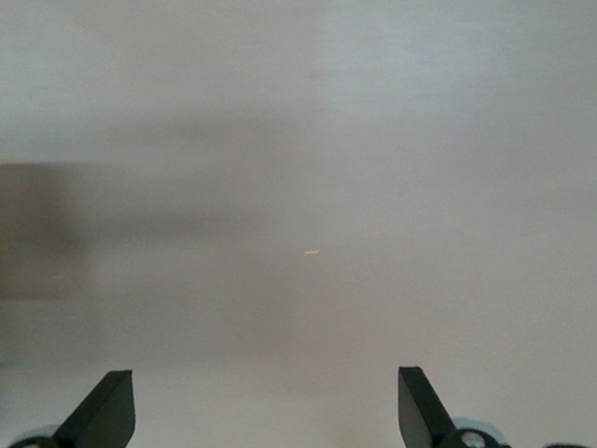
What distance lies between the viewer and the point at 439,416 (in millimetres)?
119

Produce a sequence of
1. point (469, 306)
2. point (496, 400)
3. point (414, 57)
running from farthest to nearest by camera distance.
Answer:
point (496, 400), point (469, 306), point (414, 57)

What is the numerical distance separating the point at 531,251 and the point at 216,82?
41.9 centimetres

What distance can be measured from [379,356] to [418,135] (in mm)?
285

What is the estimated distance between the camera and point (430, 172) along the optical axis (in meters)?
0.515

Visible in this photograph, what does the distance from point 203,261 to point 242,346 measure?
0.124 meters

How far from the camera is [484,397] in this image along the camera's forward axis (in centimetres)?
59.9

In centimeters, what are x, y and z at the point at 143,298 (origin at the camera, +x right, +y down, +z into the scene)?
(-19.4, 9.4, 56.4)

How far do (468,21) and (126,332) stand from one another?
54.7cm

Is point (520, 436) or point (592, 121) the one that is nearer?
point (592, 121)

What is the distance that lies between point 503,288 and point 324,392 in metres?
0.265

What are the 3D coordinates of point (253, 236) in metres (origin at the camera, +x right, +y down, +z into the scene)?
(-0.053, 0.014, 0.540)

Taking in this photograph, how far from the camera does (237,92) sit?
49.3 cm

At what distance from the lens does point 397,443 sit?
0.622 metres

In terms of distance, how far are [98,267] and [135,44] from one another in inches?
10.56

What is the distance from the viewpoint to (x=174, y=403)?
60.7cm

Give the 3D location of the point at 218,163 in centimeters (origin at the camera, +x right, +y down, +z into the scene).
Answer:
(-9.1, -7.0, 51.5)

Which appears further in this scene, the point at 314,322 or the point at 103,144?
the point at 314,322

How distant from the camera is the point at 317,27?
472 millimetres

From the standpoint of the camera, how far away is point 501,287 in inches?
21.83

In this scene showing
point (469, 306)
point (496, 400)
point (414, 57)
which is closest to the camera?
point (414, 57)

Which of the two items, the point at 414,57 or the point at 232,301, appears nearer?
the point at 414,57

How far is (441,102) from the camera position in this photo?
493 mm
